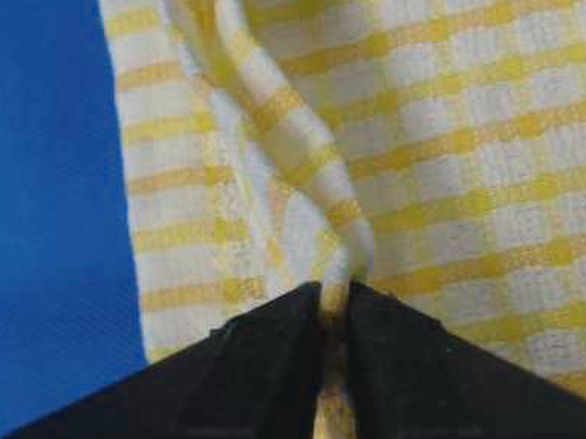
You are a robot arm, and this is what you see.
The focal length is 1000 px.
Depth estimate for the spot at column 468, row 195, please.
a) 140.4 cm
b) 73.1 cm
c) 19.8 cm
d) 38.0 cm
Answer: c)
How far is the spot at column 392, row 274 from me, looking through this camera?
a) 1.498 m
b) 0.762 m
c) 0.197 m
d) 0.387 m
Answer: c)
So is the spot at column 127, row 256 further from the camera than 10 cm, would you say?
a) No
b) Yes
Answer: b)
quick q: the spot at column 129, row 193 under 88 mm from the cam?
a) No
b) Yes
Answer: a)
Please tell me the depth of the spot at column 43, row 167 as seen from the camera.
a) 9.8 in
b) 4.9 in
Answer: a)
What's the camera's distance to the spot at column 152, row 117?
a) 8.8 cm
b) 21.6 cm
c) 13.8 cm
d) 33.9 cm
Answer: b)
